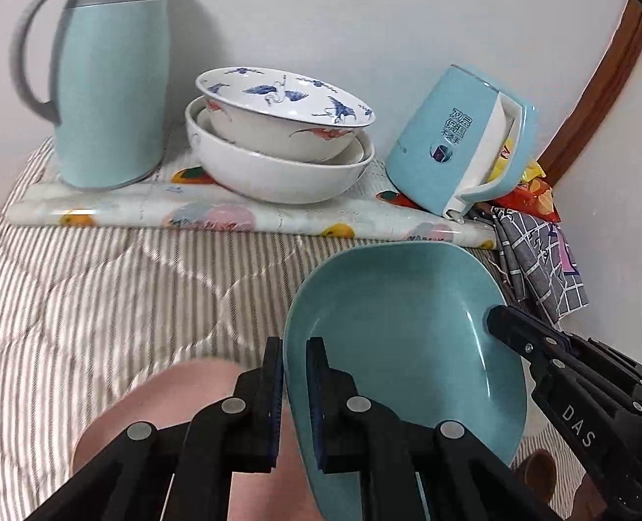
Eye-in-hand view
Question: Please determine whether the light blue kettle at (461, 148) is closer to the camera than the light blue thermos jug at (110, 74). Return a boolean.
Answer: False

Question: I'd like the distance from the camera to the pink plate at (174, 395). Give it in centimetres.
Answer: 15.7

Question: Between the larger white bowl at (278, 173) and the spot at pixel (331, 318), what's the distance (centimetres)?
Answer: 13.6

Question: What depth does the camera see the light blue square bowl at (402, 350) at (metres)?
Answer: 0.149

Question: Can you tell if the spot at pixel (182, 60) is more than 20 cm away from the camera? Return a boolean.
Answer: True

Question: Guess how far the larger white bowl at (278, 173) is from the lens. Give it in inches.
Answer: 9.0

